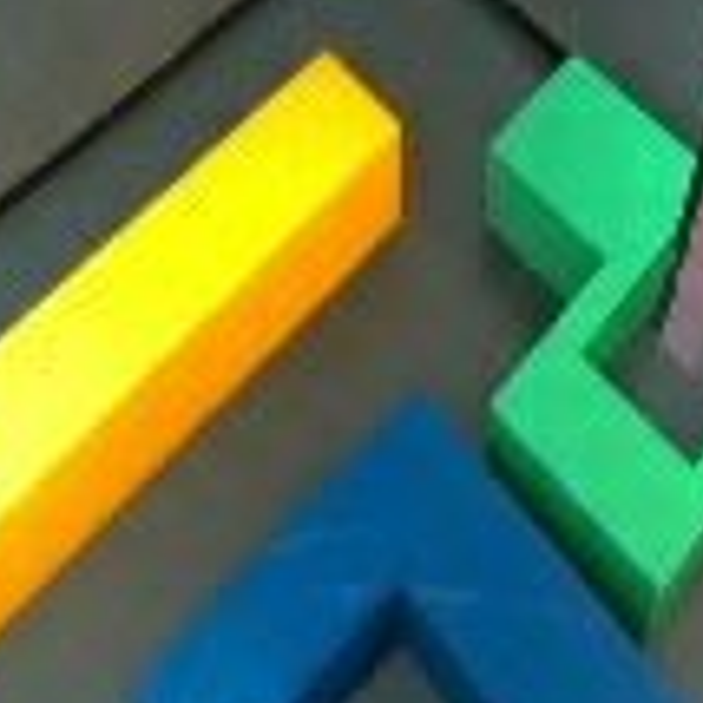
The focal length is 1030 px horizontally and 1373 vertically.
If I'm looking through this camera, how far away is the green notched block at (634, 463)?
A. 0.562 meters B. 1.129 meters C. 0.280 meters D. 0.140 meters
Answer: C
is point (476, 404) behind point (312, 693) depth-wise
A. No B. Yes
Answer: B
is the long yellow bar at (82, 384) closer than 0.72 meters to the camera
A. No B. Yes
Answer: B
how far is the long yellow bar at (82, 384) from the green notched block at (634, 463) in real life
A. 0.079 meters B. 0.040 meters C. 0.153 meters
Answer: C
Now find how far point (476, 404) is from point (450, 666).
A. 0.046 meters B. 0.127 meters C. 0.027 meters D. 0.076 meters
Answer: D
Distance of point (180, 528) from the lens?
A. 0.579 meters B. 0.312 meters
Answer: B
how far away is point (502, 206) from the camera in this shot
A. 0.342 meters B. 0.186 meters
Answer: A
Which one is closer to the lens, point (154, 548) or point (450, 666), in this image?
A. point (450, 666) B. point (154, 548)
Answer: A
